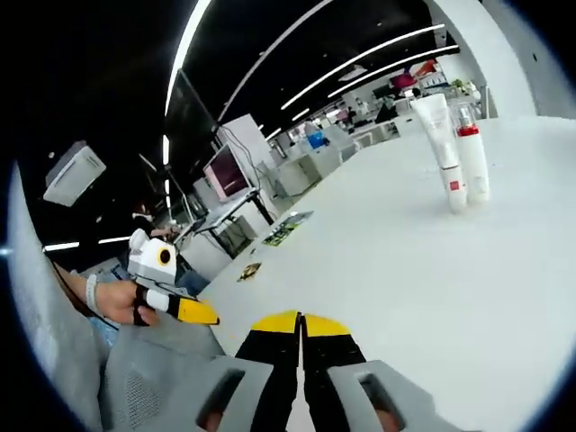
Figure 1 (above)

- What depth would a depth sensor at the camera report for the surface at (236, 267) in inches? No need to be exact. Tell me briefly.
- Roughly 21 inches.
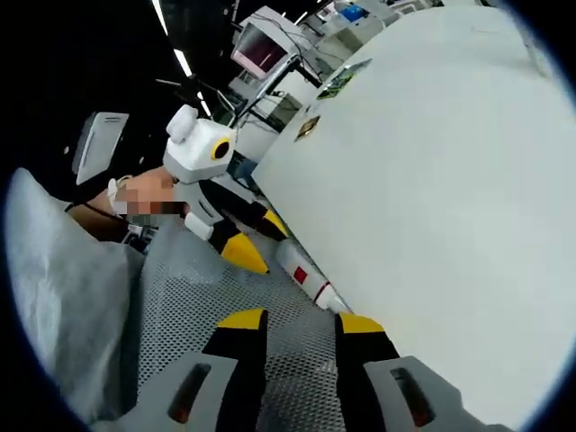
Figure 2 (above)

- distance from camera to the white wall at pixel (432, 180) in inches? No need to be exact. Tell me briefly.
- Approximately 5 inches.
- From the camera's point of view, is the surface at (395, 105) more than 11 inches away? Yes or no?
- No
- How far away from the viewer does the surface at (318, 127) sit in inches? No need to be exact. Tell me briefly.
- 13 inches from the camera.
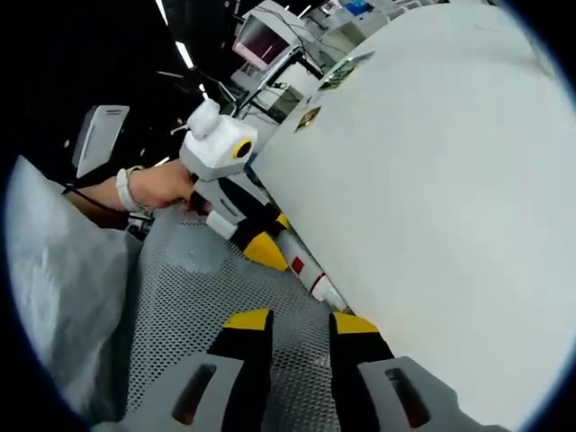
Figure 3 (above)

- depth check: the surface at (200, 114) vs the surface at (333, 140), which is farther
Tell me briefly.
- the surface at (333, 140)
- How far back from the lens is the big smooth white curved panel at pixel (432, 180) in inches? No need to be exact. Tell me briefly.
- Maybe 5 inches.
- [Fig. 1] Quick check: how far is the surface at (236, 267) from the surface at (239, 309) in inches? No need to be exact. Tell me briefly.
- About 8 inches.
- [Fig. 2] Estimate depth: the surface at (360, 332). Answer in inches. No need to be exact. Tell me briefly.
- 3 inches, roughly.
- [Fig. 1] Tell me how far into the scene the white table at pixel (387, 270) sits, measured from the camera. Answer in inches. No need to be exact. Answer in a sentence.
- The camera is 9 inches from the white table at pixel (387, 270).
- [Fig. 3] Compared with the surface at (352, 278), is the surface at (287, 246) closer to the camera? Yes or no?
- No
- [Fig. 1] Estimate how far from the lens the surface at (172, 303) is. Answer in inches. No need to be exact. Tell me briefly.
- Around 7 inches.
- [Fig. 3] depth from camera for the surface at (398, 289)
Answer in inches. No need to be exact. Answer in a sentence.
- It's 4 inches away.
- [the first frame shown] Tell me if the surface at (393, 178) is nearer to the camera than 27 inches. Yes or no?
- Yes
